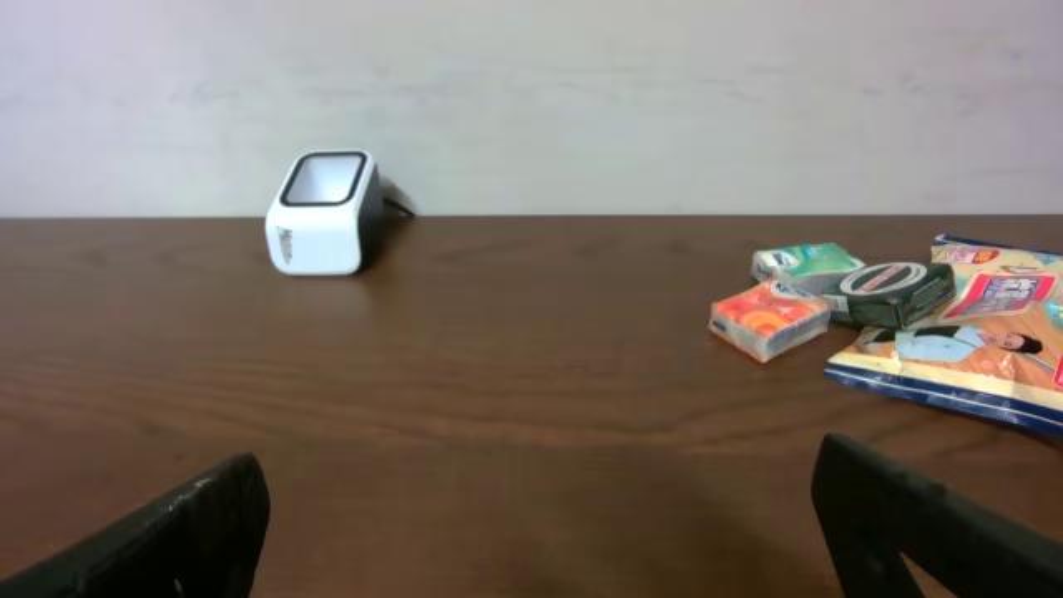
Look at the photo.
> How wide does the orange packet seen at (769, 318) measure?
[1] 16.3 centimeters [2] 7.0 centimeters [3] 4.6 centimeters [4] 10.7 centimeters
2
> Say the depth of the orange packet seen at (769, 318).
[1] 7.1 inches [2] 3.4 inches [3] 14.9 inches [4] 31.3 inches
3
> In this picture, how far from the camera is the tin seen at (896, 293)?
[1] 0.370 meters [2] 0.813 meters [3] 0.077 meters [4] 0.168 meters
1
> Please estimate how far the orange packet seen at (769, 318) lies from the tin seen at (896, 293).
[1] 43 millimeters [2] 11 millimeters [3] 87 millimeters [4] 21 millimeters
3
